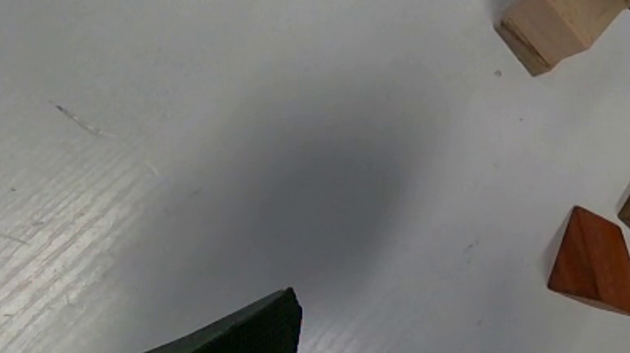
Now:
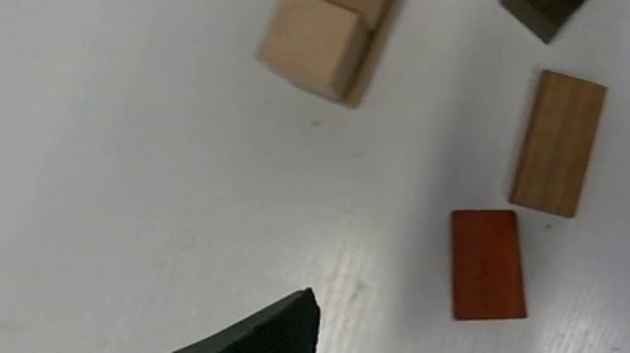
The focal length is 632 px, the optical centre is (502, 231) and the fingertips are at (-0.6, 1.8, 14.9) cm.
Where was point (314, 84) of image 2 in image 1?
[550, 37]
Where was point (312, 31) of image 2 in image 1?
out of view
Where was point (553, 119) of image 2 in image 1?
out of view
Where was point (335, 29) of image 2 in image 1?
[607, 4]
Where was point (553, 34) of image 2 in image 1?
out of view
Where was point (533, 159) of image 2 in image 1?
out of view
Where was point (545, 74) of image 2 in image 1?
out of view
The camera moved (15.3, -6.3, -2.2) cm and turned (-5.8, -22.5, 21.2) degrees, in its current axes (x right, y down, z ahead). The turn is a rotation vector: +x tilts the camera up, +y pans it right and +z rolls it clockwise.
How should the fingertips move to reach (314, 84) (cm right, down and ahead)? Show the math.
In image 1: (550, 37)
Lens distortion: small
Corrected for the turn = (550, 37) rotated by (5.8, 22.5, -21.2) degrees = (721, -111)
Shift in x = 721 - 314 = 407 px
Pixels from centre = 721 - 502 = 219 px
Depth = (focal length × move right - pixels from centre × move ahead) / shift = (632 × 15.3 - 219 × (-2.2)) / 407 = (9669.6 - (-481.8)) / 407 = 10151.4 / 407 = 24.9 cm
Right of the camera = (x - centre x) × depth / focal length = (314 - 502) × 24.9 / 632 = -7.4 cm
Down from the camera = (y - centre y) × depth / focal length = (84 - 231) × 24.9 / 632 = -5.8 cm
From the fingertips = (right, down, depth) - fingertips = (-7.4, -5.8, 24.9) - (-0.6, 1.8, 14.9) = (-6.8, -7.6, 10.0) cm
Between the fingers? no
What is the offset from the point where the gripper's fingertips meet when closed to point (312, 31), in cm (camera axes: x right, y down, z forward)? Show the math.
In image 1: out of view, so can't triangulate
Depth ≈ 23.2 cm
Right of the camera = (x - centre x) × depth / focal length = (312 - 502) × 23.2 / 632 = -7.0 cm
Down from the camera = (y - centre y) × depth / focal length = (31 - 231) × 23.2 / 632 = -7.3 cm
From the fingertips = (right, down, depth) - fingertips = (-7.0, -7.3, 23.2) - (-0.6, 1.8, 14.9) = (-6.4, -9.1, 8.3) cm
Between the fingers? no
